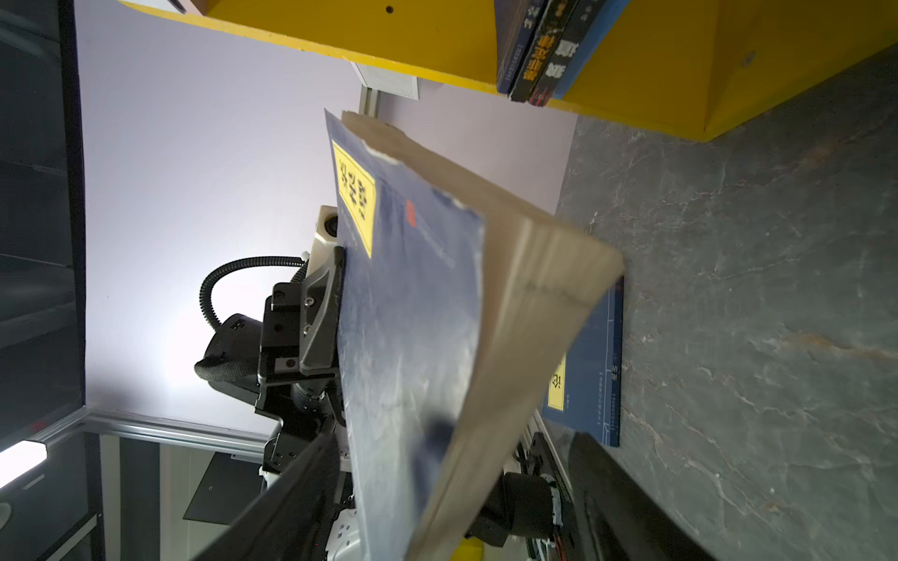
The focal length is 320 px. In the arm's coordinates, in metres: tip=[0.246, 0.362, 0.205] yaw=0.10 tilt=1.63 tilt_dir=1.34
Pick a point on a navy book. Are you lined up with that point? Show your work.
Navy book: pixel (581, 404)
Going straight down, the gripper lands: right of the image
Error right in the image ≈ -0.098 m
Error up in the image ≈ 0.251 m
Image right, in the arm's axes = (cos(yaw), sin(yaw)) = (cos(0.10), sin(0.10)) = (0.995, 0.100)
Image up, in the arm's axes = (-sin(yaw), cos(yaw)) = (-0.100, 0.995)
Move = error right × image right + error up × image up = -0.098 × (0.995, 0.100) + 0.251 × (-0.100, 0.995) = (-0.123, 0.240) m
New position = tip + move = (0.246, 0.362) + (-0.123, 0.240) = (0.123, 0.602) m
Distance to move = √((-0.123)² + 0.240²) = 0.270 m
Lined up (within 0.02 m)? 0.270 ≥ 0.02, so no
